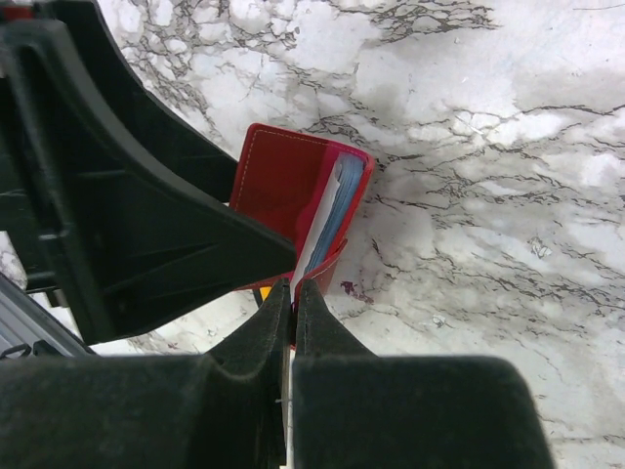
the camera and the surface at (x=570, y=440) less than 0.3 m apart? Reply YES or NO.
YES.
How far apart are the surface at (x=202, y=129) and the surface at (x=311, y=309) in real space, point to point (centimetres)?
24.1 cm.
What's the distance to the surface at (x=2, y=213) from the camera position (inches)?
4.8 in.
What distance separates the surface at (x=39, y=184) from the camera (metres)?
0.123 m.
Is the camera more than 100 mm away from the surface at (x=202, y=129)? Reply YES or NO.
YES.
